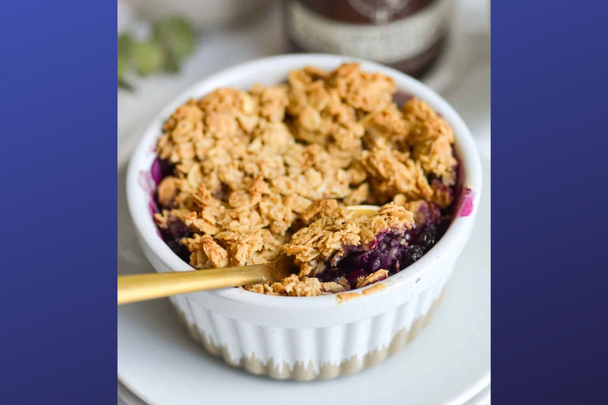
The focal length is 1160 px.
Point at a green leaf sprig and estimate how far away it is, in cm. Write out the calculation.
Position in the image: (155, 49)
Opposite edges: (118, 68), (193, 30)
Span in the image = √((193 − 118)² + (68 − 30)²) = 84 px
Actual span ≈ 3.3 cm
Depth = focal length × actual span / span in the image = 1160 × 3.3 / 84 = 45.6 cm
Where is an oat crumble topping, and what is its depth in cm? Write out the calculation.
Position in the image: (301, 172)
Opposite edges: (157, 194), (452, 151)
Span in the image = √((452 − 157)² + (194 − 151)²) = 298 px
Actual span ≈ 9.0 cm
Depth = focal length × actual span / span in the image = 1160 × 9.0 / 298 = 35.0 cm
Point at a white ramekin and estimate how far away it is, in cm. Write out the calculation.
Position in the image: (321, 316)
Opposite edges: (126, 185), (430, 314)
Span in the image = √((430 − 126)² + (314 − 185)²) = 330 px
Actual span ≈ 9.4 cm
Depth = focal length × actual span / span in the image = 1160 × 9.4 / 330 = 33.0 cm
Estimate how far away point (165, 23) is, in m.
0.453
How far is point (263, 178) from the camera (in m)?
0.348
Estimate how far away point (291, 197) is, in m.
0.341
